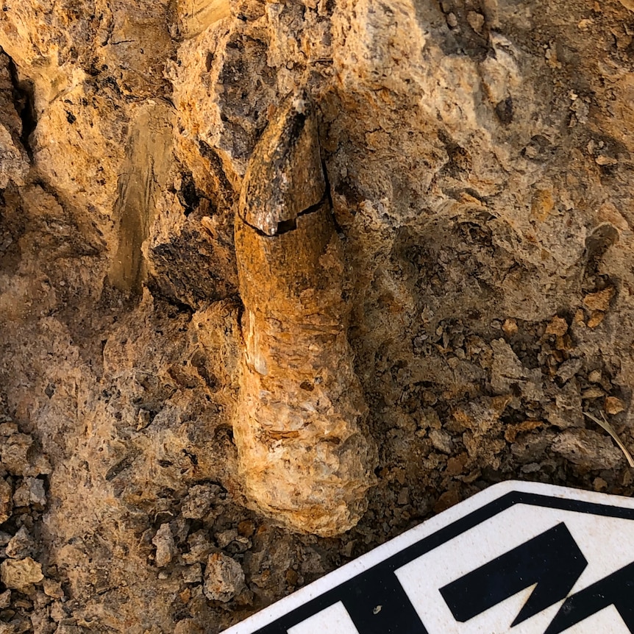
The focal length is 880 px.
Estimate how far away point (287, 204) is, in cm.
14.1
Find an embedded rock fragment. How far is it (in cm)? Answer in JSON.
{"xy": [223, 578], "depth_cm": 16.6}
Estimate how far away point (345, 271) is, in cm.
14.9
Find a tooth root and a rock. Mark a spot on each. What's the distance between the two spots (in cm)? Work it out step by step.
Tooth root: at (298, 353), depth ≈ 15.0 cm
Rock: at (588, 449), depth ≈ 16.4 cm
Difference across the image ≈ 5.7 cm
Depth difference = 16.4 - 15.0 = 1.4 cm
Total distance = sqrt(difference across the image^2 + depth difference^2) = sqrt(5.7^2 + 1.4^2) = 5.9 cm
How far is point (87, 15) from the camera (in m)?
0.160
